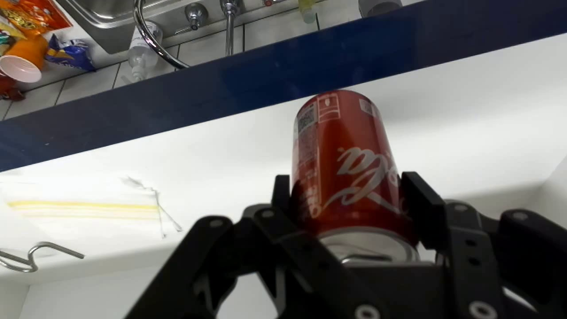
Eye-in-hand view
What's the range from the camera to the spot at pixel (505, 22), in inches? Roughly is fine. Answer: Roughly 9 in.
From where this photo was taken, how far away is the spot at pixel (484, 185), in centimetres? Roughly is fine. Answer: Roughly 37 cm.
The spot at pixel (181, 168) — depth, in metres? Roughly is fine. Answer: 0.31 m or so.
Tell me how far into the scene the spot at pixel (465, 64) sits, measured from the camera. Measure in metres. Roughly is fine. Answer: Its depth is about 0.23 m.
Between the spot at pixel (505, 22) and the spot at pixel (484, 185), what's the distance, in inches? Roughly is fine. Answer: Roughly 8 in.
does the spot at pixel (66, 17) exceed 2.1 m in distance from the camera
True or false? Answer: False
